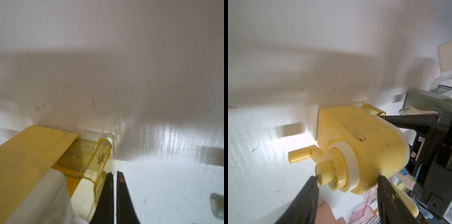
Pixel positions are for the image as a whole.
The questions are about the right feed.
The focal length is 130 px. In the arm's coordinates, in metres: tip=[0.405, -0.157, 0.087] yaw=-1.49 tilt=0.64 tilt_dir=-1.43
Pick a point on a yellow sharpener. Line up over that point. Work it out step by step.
Yellow sharpener: at (363, 139)
Going straight down, the gripper lands at: (347, 182)
Gap right in the image ≈ 0.019 m
Gap up in the image ≈ 0.026 m
Image right, in the arm's axes = (cos(yaw), sin(yaw)) = (cos(-1.49), sin(-1.49)) = (0.081, -0.997)
Image up, in the arm's axes = (-sin(yaw), cos(yaw)) = (0.997, 0.081)
Move = gap right * image right + gap up * image up = 0.019 * (0.081, -0.997) + 0.026 * (0.997, 0.081) = (0.027, -0.017) m
New position = tip + move = (0.405, -0.157) + (0.027, -0.017) = (0.432, -0.174) m
Distance to move = sqrt(0.027^2 + (-0.017)^2) = 0.032 m
Already lined up (within 0.02 m)? 0.032 >= 0.02, so no
